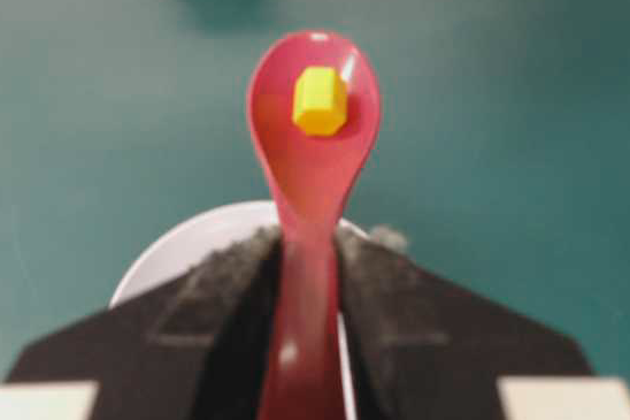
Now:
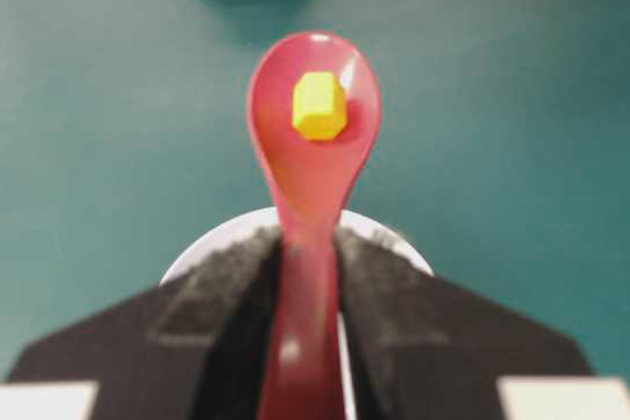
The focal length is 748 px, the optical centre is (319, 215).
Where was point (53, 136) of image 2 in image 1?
[11, 131]
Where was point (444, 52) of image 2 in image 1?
[410, 37]
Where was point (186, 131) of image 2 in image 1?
[149, 124]
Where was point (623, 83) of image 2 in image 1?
[591, 66]
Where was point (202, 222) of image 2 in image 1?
[167, 218]
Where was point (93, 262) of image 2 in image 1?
[56, 262]
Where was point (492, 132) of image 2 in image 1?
[460, 119]
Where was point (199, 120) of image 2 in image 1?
[162, 112]
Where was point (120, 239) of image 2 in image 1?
[83, 238]
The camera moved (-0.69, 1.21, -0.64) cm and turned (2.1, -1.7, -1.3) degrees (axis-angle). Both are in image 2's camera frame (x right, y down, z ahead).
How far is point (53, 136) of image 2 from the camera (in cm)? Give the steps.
Same point in image 1: (11, 131)
Lens distortion: small
Without the rotation = (11, 131) rotated by (-2.1, 1.7, 1.3) degrees = (39, 153)
Parallax in y = 153 - 136 = 17 px
Pixels from centre = 153 - 215 = -62 px
Depth = (focal length * move down - pixels from centre * move ahead) / parallax = (748 * 1.21 - (-62) * (-0.64)) / 17 = (905.08 - 39.68) / 17 = 865.4 / 17 = 50.9 cm
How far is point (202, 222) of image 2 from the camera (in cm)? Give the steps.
Same point in image 1: (167, 218)
Lens distortion: small
Without the rotation = (167, 218) rotated by (-2.1, 1.7, 1.3) degrees = (190, 242)
Parallax in y = 242 - 222 = 20 px
Pixels from centre = 242 - 215 = 27 px
Depth = (focal length * move down - pixels from centre * move ahead) / parallax = (748 * 1.21 - 27 * (-0.64)) / 20 = (905.08 - (-17.28)) / 20 = 922.36 / 20 = 46.1 cm
